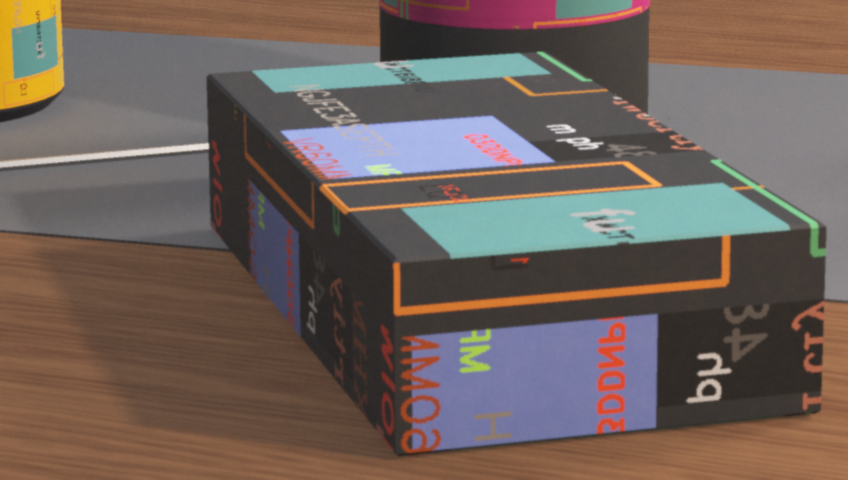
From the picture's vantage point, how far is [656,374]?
0.569 m

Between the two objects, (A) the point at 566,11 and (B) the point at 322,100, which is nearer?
(B) the point at 322,100

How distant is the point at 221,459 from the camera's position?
0.561 metres

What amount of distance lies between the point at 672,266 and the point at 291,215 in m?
0.104

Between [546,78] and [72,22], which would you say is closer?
[546,78]

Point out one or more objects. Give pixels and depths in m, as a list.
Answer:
- box (513, 252): 0.554 m

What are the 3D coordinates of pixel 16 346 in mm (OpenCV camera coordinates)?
(-90, 24, 633)

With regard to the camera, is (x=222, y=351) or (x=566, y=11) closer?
(x=222, y=351)

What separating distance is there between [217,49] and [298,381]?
1.152ft

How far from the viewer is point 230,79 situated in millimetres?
706

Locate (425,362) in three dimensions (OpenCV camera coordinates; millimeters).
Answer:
(0, 24, 555)

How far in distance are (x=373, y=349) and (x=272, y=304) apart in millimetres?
97

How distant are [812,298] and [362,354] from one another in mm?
91

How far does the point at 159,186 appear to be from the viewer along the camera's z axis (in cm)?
76.7

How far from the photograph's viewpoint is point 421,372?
0.555 m

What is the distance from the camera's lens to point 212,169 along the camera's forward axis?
2.349ft

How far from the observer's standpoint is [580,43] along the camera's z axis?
30.41 inches

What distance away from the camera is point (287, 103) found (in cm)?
68.0
